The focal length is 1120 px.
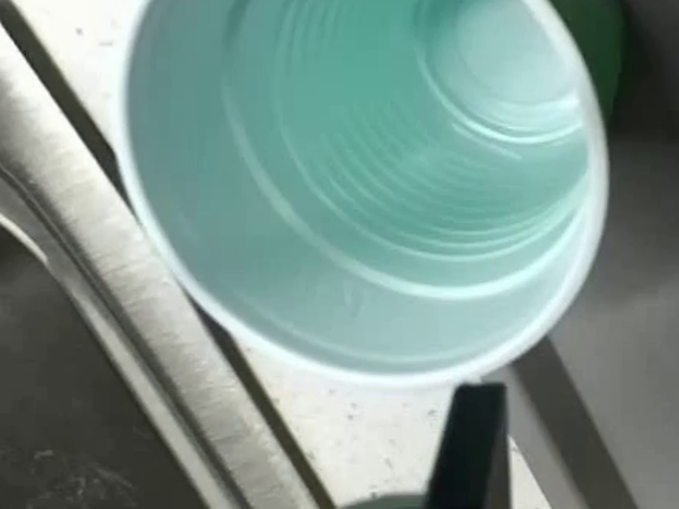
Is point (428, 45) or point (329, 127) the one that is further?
point (428, 45)

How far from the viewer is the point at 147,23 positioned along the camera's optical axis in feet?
0.682

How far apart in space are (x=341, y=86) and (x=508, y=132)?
0.191ft

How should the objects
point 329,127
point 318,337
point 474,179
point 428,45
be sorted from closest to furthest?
point 318,337
point 329,127
point 474,179
point 428,45

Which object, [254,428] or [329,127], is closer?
[329,127]

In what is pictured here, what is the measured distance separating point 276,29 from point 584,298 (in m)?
0.129

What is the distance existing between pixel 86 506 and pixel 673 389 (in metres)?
0.237

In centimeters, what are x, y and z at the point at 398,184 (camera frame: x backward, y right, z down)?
(-27.4, 1.4, -1.7)

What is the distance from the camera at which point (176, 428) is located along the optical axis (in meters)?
0.402

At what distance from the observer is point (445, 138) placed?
0.300 meters

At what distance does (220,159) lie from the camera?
0.237 meters

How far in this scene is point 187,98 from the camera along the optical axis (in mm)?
227

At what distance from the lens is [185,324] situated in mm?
382

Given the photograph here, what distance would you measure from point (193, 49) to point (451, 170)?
0.086 metres

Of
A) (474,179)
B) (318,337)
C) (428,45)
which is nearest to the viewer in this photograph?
(318,337)

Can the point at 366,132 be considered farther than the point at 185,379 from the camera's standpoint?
No

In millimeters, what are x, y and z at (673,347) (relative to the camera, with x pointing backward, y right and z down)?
(-318, 97, 27)

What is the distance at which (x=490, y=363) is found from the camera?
212mm

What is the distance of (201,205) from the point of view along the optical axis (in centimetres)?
23.2

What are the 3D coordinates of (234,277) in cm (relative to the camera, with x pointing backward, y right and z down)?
(-23.1, -2.0, 0.5)

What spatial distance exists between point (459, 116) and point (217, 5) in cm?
10.7

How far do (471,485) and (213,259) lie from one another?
4.34 inches

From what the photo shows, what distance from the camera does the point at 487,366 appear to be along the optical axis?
21.2cm
